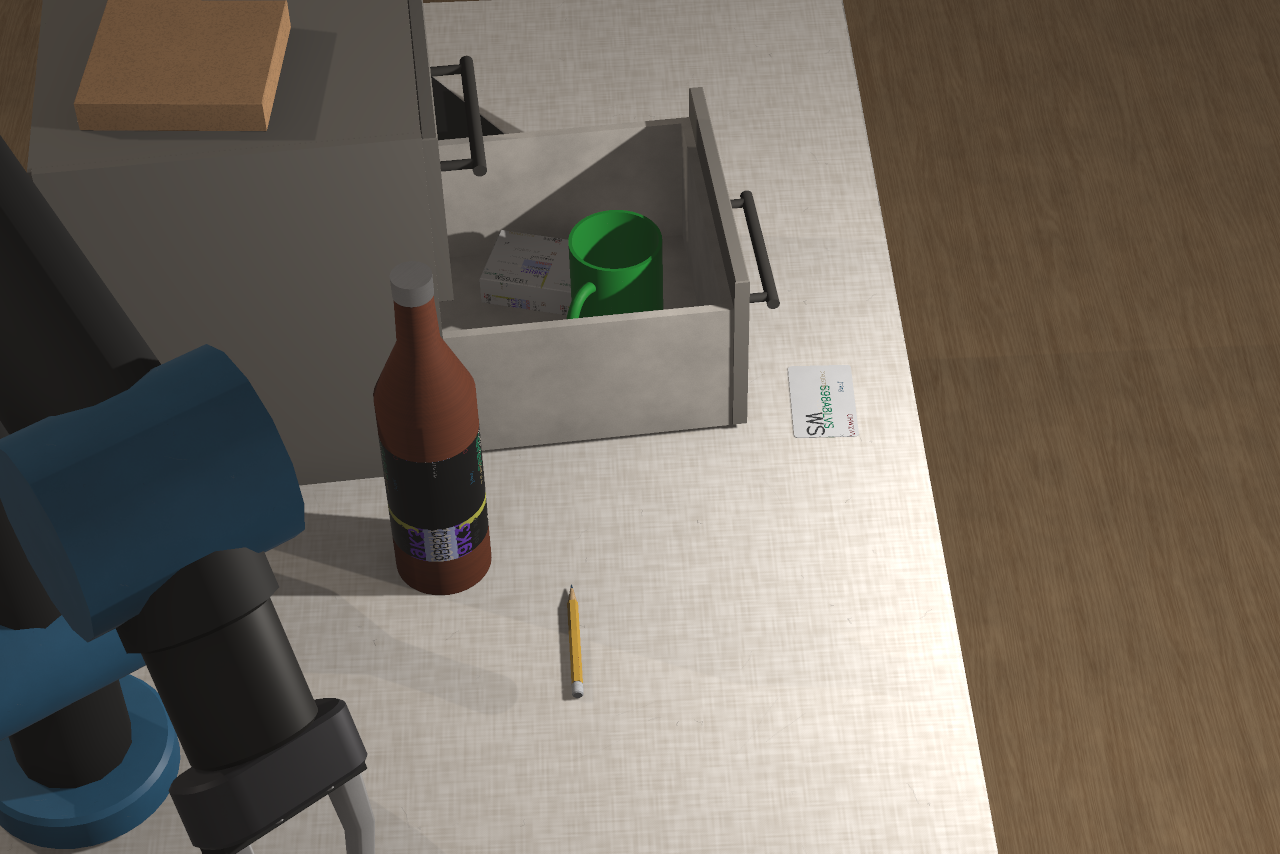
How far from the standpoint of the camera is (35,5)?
348.1 cm

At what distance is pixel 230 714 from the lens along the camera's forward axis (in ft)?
3.798

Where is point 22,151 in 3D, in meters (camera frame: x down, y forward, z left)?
(-0.382, 3.235, 0.856)

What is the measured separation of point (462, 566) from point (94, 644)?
337 millimetres

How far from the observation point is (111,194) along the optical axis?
1.682 m

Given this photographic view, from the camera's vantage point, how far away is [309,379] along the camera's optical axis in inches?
72.20

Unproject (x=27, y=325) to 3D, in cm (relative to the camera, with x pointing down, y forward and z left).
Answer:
(-5.1, 116.6, 30.6)

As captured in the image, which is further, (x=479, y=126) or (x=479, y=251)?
(x=479, y=251)

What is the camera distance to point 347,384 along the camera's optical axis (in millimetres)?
1843

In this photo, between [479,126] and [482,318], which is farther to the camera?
[482,318]

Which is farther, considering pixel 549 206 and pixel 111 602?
pixel 549 206

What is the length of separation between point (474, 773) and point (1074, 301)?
1498 mm

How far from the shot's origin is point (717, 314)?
73.10 inches

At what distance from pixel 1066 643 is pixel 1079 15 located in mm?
1197

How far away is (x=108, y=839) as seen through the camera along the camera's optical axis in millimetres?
1665

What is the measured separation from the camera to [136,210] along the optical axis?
1.695 metres

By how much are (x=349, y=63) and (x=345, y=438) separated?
1.030 ft
